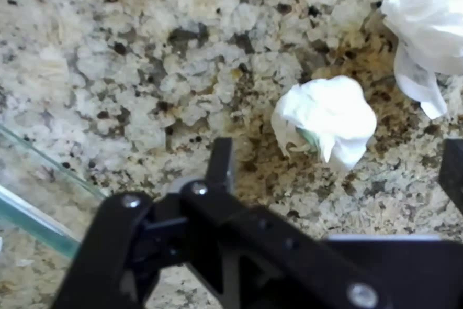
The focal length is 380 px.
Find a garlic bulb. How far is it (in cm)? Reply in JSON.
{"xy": [324, 118], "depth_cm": 18.1}
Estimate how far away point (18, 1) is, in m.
0.184
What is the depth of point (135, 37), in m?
0.196
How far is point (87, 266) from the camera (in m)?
0.084
